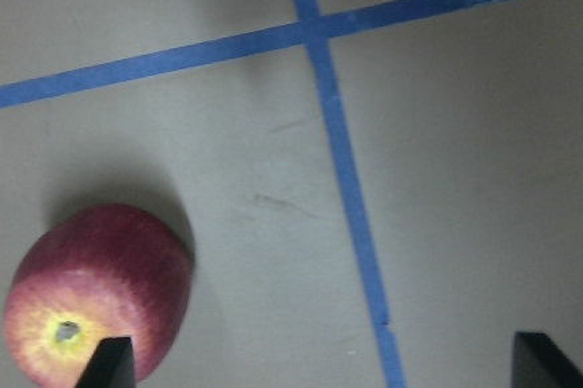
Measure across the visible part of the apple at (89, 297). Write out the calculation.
Actual span ~ 7.4 cm
Edge pixels: (20, 263), (173, 339)
Span in the image = sqrt((173 - 20)**2 + (339 - 263)**2) = 171 px
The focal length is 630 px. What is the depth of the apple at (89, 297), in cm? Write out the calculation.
Distance = focal length * actual span / span in the image = 630 * 7.4 / 171 = 27.3 cm
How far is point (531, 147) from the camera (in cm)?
28.3
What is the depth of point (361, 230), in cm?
30.4
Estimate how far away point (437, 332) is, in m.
0.323
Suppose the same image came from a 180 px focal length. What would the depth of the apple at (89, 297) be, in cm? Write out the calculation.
Distance = focal length * actual span / span in the image = 180 * 7.4 / 171 = 7.8 cm
